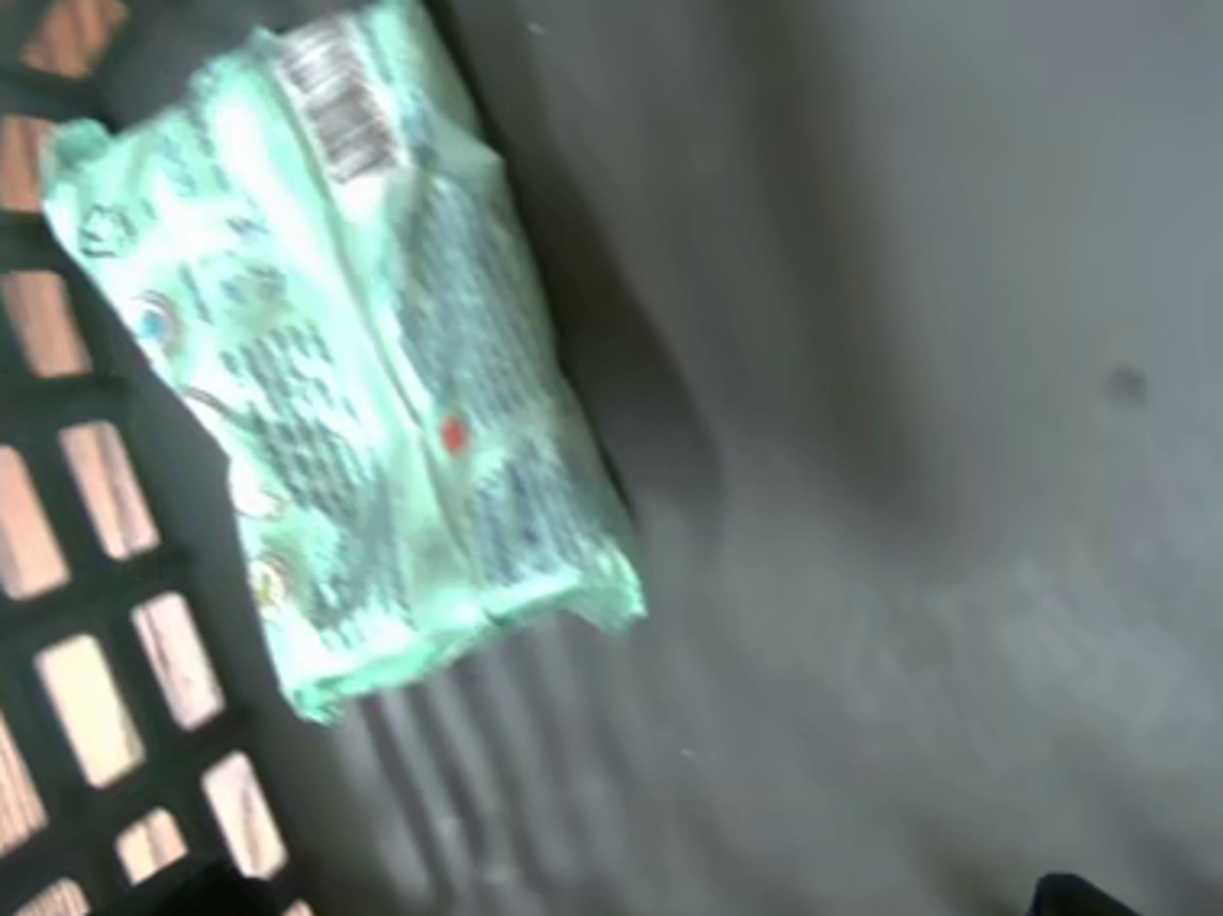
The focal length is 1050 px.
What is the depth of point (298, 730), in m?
0.223
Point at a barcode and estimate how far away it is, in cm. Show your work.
Pixel: (330, 91)
Endpoints: (306, 26), (369, 171)
Size in the image = sqrt((369 - 306)^2 + (171 - 26)^2) = 158 px
Physical size ≈ 2.5 cm
Distance from the camera = focal length * physical size / size in the image = 1050 * 2.5 / 158 = 16.6 cm
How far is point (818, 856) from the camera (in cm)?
21.5
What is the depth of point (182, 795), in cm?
19.7
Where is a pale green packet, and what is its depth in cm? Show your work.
Pixel: (288, 233)
Endpoints: (216, 437), (533, 279)
Size in the image = sqrt((533 - 216)^2 + (437 - 279)^2) = 354 px
Physical size ≈ 6.1 cm
Distance from the camera = focal length * physical size / size in the image = 1050 * 6.1 / 354 = 18.1 cm
